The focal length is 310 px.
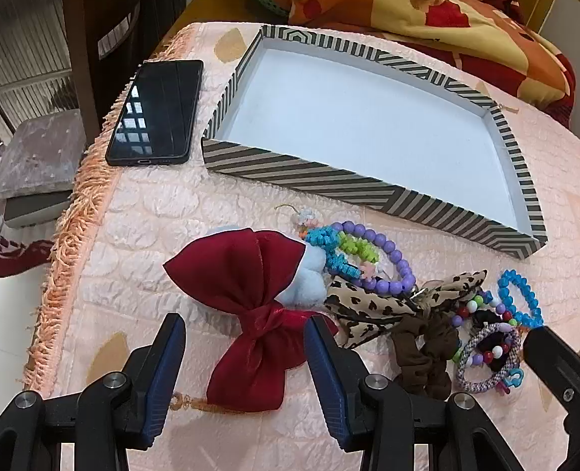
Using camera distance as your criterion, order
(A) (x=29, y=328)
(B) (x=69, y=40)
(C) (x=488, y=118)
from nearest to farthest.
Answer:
(B) (x=69, y=40) → (C) (x=488, y=118) → (A) (x=29, y=328)

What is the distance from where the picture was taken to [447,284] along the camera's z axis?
20.8cm

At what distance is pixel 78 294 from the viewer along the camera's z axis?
174 mm

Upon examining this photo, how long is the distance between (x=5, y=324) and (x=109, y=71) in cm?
105.2

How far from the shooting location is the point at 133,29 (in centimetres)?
43.2

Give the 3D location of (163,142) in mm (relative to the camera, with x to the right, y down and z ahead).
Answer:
(-104, -81, 239)

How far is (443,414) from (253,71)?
0.344 metres

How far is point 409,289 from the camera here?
0.641 feet

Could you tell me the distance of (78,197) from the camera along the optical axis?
0.216m

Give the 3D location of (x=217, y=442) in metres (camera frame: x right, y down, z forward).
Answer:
(-0.039, 0.123, 0.150)

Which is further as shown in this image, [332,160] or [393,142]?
[393,142]

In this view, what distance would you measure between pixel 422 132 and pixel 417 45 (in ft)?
0.632

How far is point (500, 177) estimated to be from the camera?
302 millimetres

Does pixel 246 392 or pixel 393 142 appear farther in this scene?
pixel 393 142

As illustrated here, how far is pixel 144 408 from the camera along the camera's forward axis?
2.58 inches

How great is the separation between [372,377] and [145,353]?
0.071 m

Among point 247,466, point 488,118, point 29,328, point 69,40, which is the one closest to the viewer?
point 247,466

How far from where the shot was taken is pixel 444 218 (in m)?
0.231

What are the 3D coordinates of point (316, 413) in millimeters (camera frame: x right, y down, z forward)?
(20, 109, 169)

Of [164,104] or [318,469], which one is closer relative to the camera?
[318,469]

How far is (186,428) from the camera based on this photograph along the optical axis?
150 millimetres

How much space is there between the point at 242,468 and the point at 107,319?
5.08 inches

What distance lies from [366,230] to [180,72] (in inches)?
9.87
